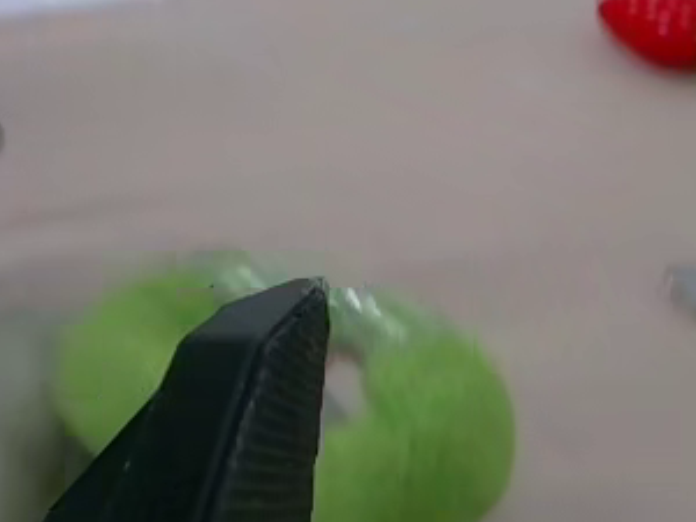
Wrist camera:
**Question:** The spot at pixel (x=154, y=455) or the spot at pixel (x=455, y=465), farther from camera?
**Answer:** the spot at pixel (x=455, y=465)

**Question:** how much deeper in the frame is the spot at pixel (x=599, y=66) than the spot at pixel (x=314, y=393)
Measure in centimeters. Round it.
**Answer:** 53cm

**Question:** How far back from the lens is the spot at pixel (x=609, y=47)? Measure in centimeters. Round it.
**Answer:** 65cm

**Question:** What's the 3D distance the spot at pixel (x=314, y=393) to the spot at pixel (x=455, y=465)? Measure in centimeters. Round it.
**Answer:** 6cm

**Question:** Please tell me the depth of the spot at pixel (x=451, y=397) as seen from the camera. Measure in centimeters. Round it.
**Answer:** 15cm

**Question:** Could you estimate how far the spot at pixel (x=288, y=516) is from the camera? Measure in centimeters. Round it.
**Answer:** 8cm

